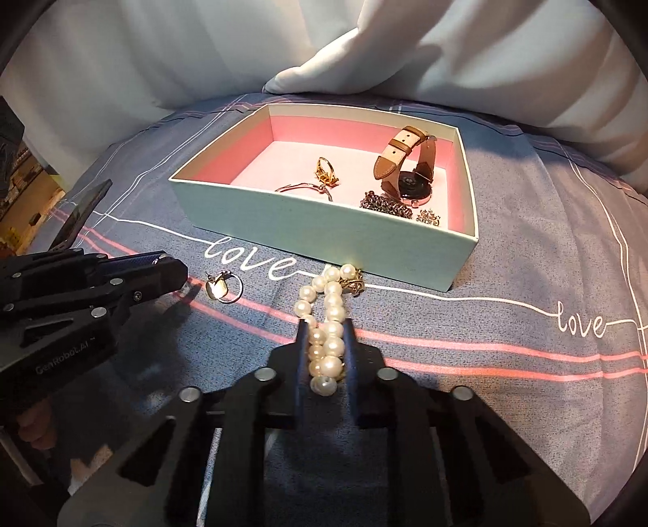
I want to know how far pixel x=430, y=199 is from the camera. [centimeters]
19.2 centimeters
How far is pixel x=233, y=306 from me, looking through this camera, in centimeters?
14.5 centimeters
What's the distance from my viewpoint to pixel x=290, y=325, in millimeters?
137 millimeters
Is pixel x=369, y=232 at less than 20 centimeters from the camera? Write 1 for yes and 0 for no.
1
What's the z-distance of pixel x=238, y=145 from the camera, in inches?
8.4 inches
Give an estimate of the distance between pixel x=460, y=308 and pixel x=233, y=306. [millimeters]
136 millimeters
